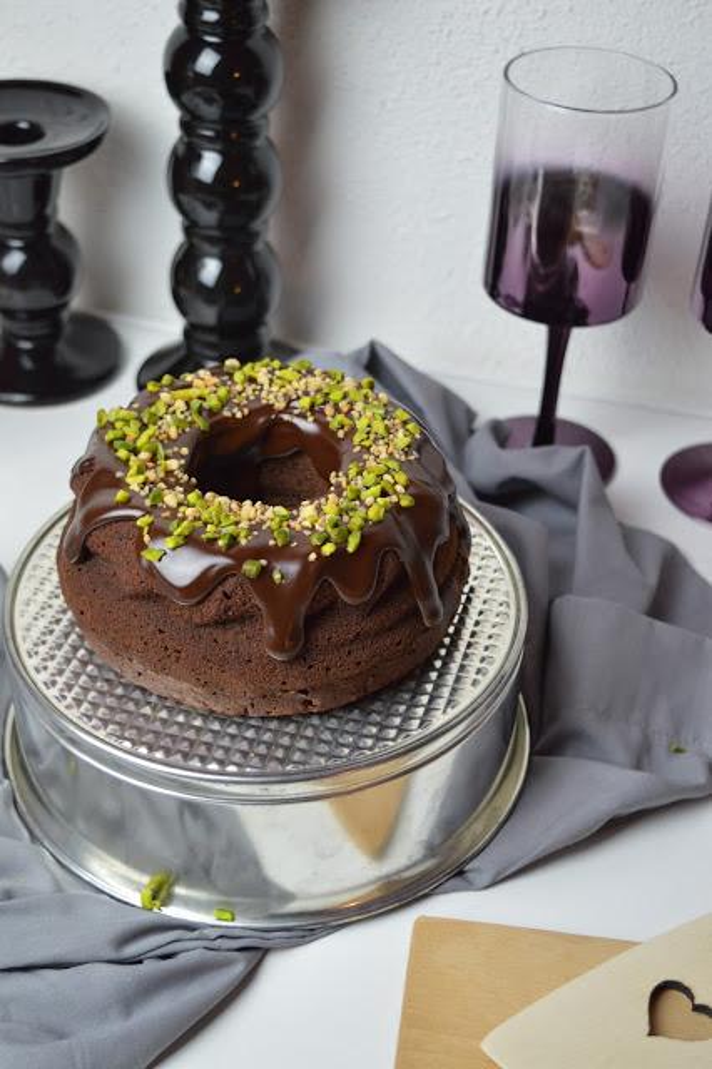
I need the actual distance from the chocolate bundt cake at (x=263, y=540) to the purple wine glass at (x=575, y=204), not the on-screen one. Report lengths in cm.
About 32.8 centimeters, straight-line.
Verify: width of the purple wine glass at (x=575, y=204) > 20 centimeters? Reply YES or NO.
NO
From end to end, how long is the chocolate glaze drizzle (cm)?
Estimated 18.2 centimeters.
